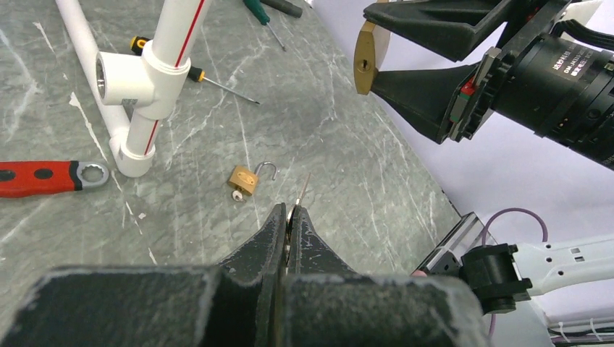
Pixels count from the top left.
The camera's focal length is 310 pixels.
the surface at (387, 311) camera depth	0.031 m
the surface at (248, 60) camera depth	0.577 m
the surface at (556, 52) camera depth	0.189 m
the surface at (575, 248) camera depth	0.389 m
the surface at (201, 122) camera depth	0.449 m
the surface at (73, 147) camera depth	0.340 m
